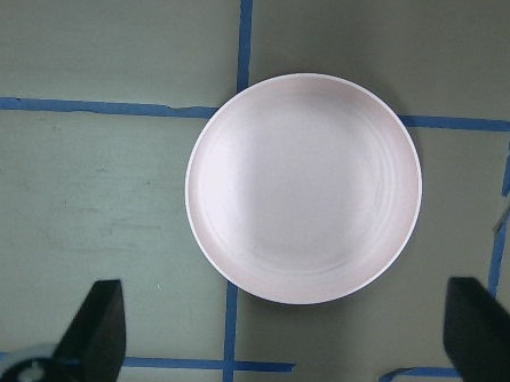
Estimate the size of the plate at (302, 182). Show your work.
Physical span ≈ 19.6 cm
Edge pixels: (185, 188), (421, 188)
Apparent span = 421 - 185 = 236 px
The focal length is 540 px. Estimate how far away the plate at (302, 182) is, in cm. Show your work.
Distance = focal length × physical span / apparent span = 540 × 19.6 / 236 = 44.8 cm
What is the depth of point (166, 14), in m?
0.44
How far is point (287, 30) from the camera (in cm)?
44.2
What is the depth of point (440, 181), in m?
0.47
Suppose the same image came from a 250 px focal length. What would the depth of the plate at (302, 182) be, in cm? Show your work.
Distance = focal length × physical span / apparent span = 250 × 19.6 / 236 = 20.8 cm
